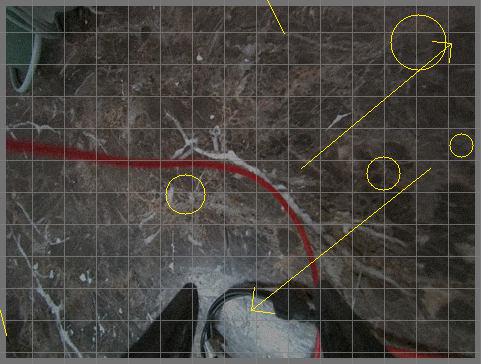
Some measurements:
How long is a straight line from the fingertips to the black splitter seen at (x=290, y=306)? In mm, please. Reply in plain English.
The black splitter seen at (x=290, y=306) lies roughly 44 millimeters from the fingertips.
